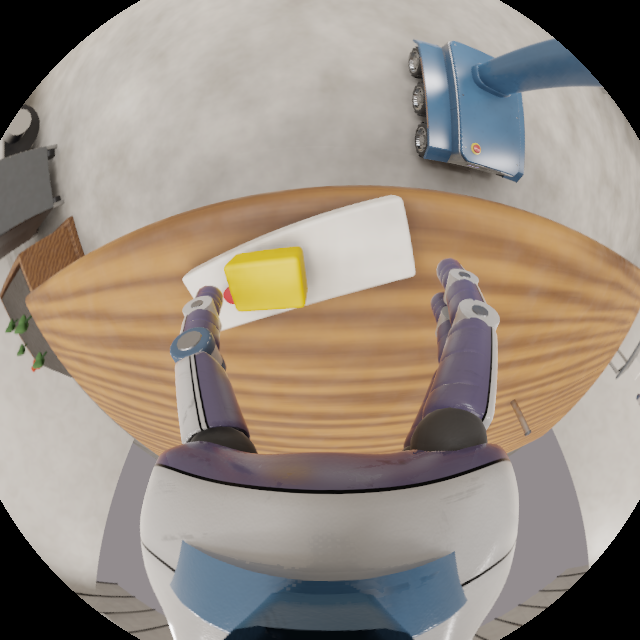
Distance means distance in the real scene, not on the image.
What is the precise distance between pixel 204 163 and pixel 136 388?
98.3cm

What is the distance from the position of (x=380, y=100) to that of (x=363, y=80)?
124 mm

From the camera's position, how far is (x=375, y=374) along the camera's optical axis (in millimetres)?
277

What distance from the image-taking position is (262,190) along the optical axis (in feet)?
2.814

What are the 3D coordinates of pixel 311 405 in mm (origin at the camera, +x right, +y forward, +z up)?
(-13, 324, -132)

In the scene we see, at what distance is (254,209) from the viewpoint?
16.2 cm

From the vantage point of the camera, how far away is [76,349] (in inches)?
11.53

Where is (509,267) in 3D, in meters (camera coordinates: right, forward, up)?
(0.211, 0.177, 0.058)

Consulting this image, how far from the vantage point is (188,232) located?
169mm

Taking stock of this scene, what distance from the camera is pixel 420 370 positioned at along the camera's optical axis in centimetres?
27.3

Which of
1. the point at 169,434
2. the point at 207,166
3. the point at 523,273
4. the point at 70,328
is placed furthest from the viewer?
the point at 207,166

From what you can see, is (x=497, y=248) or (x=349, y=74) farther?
(x=349, y=74)

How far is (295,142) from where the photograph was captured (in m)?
0.727

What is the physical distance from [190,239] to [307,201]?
0.114 metres

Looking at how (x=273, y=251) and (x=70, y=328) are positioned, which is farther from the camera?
(x=70, y=328)

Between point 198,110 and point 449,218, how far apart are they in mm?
1190

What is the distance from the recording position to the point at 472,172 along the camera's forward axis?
28.72 inches

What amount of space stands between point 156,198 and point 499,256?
1.375m

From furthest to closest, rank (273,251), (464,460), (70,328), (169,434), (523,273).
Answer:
(169,434), (70,328), (523,273), (273,251), (464,460)

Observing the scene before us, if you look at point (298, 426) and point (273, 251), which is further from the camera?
point (298, 426)

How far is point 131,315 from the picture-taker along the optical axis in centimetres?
22.8

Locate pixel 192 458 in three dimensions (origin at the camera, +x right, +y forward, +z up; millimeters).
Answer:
(-25, 33, -28)

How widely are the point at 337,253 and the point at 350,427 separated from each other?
0.326 meters
